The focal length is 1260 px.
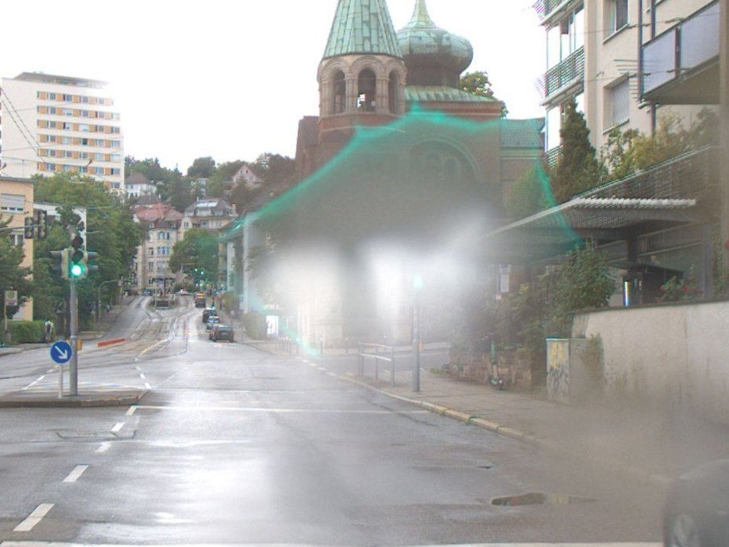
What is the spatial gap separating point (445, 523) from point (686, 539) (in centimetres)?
268

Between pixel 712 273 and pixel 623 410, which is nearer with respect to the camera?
pixel 623 410

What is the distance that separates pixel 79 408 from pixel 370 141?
4626 centimetres

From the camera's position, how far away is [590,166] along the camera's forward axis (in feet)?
111

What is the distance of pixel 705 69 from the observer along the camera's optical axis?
2797cm

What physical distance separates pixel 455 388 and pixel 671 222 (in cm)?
589

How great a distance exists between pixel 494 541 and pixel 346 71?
60.3m

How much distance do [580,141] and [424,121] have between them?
42299 mm

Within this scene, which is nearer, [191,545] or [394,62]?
[191,545]

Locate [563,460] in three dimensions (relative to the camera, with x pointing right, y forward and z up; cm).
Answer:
(225, 1452, -203)

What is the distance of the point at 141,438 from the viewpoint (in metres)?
16.4

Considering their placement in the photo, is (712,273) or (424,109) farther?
(424,109)

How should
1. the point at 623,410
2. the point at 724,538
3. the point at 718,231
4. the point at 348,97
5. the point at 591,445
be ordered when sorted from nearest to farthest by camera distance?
the point at 724,538 → the point at 591,445 → the point at 623,410 → the point at 718,231 → the point at 348,97

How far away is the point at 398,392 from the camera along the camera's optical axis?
1137 inches

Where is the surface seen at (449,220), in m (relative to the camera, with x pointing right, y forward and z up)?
(4.77, 72.26, 2.83)

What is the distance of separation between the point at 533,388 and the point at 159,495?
693 inches

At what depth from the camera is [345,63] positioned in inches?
2683

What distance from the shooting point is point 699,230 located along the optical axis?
90.1 feet

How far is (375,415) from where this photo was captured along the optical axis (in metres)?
21.8

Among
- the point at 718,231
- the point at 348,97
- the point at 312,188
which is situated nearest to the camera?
the point at 718,231

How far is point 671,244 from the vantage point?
2829 cm

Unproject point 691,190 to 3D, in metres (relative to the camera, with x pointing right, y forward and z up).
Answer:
(6.78, 27.11, 1.64)

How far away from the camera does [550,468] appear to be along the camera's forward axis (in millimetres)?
13690
